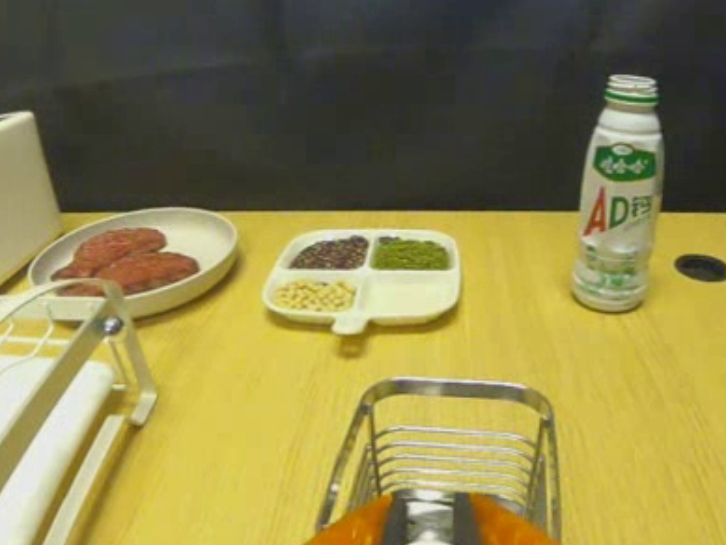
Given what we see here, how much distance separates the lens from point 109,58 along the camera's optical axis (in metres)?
0.643

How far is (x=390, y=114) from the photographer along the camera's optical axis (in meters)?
0.660

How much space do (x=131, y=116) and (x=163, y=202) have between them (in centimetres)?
12.6

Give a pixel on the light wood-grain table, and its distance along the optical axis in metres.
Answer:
[725,445], 0.297 metres

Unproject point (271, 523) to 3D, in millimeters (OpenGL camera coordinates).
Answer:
(-50, -145, -284)

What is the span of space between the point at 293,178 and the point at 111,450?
0.451 metres

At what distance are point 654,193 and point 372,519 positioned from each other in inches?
14.92

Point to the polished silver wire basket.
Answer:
(445,445)

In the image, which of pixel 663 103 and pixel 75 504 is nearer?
pixel 75 504

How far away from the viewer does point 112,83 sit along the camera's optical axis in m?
0.656

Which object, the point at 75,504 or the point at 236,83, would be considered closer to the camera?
the point at 75,504

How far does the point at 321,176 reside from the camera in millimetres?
695

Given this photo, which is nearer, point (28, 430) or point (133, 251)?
point (28, 430)

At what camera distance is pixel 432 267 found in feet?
1.737

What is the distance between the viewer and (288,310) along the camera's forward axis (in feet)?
1.532

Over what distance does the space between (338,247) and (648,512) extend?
0.396 metres

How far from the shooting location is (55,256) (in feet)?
1.839

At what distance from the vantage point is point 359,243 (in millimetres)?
582

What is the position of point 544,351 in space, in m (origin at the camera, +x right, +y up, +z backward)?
(0.128, -0.066, -0.419)
